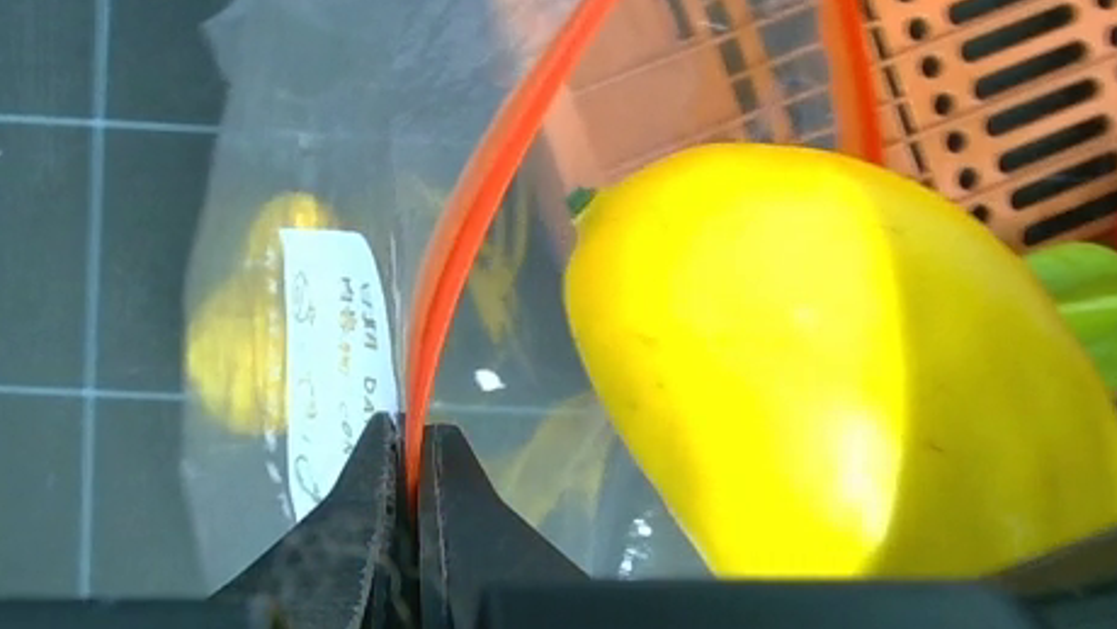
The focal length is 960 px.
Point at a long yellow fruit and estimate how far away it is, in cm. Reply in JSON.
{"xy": [841, 380], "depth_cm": 12.2}
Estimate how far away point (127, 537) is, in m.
0.389
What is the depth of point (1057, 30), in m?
0.377
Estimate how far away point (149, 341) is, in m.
0.384
